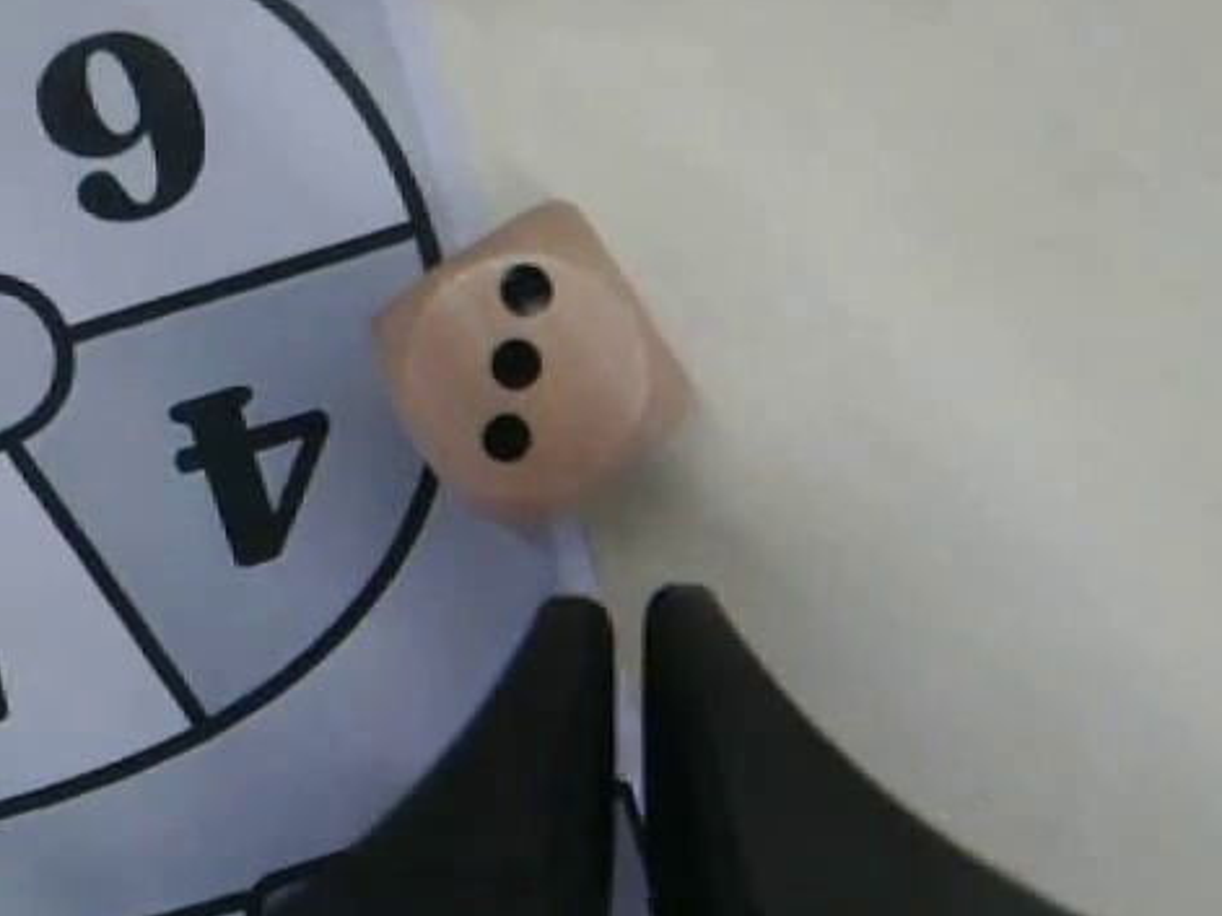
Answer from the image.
i wonder if the die located at 530,369 is wider than 1.4 cm
Return a boolean.
True

What's the depth to the die located at 530,369?
14 cm.

